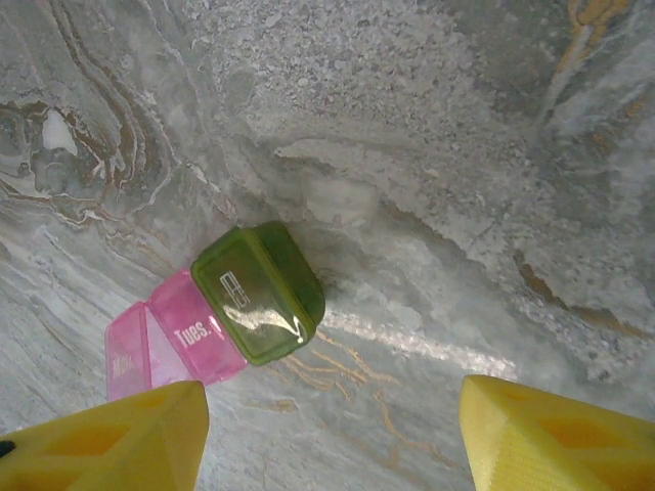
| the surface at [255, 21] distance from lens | 124 millimetres |
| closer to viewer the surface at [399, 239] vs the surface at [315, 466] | the surface at [399, 239] |
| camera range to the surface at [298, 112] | 126 millimetres |
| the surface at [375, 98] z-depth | 116 millimetres |
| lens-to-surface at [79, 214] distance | 182 millimetres |
